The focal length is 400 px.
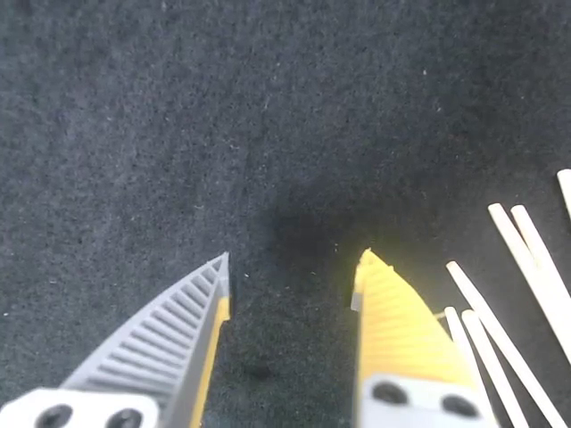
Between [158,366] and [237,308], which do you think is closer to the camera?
[158,366]

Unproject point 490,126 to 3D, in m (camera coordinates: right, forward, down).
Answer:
(0.073, 0.139, -0.028)

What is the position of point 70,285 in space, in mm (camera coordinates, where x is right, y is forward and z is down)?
(-73, 145, 27)

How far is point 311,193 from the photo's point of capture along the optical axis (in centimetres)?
14.3

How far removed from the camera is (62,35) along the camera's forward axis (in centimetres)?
12.2

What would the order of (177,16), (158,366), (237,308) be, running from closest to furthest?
(158,366), (177,16), (237,308)

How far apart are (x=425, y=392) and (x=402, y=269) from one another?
81 millimetres

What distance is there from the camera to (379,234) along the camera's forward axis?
0.489 ft

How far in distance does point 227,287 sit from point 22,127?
0.272ft

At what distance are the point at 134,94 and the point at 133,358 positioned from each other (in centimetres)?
8.3

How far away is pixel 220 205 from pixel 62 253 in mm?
57

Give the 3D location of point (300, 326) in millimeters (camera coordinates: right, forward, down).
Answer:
(10, 159, 46)

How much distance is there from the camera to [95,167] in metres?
0.134

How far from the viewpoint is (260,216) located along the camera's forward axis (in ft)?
0.473

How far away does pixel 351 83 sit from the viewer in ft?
0.433

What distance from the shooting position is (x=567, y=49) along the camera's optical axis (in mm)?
133

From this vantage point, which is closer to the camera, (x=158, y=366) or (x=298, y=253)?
(x=158, y=366)

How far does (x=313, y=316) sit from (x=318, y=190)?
51mm

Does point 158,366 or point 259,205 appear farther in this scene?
point 259,205

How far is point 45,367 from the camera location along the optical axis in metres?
0.158

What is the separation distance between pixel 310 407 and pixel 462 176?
0.364 feet

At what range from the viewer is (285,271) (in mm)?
151

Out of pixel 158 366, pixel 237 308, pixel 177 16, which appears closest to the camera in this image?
pixel 158 366
